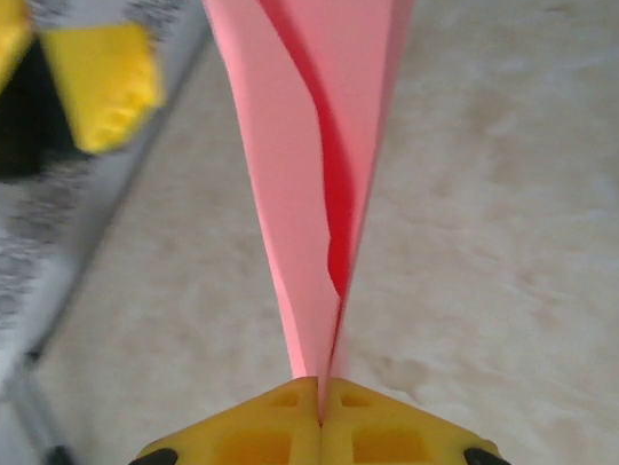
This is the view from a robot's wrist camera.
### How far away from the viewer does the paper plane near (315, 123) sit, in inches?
~3.5 inches

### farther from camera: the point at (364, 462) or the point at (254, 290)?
the point at (254, 290)

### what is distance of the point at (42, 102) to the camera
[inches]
~8.4 inches

